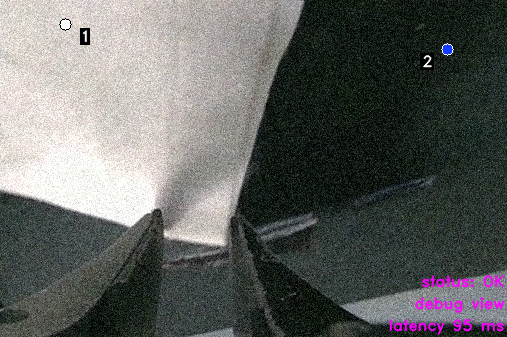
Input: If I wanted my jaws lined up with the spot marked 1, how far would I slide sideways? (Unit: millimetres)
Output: 27 to the left
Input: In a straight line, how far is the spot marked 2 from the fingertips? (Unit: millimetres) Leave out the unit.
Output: 83
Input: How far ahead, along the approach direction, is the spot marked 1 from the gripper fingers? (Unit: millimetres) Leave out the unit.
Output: 11
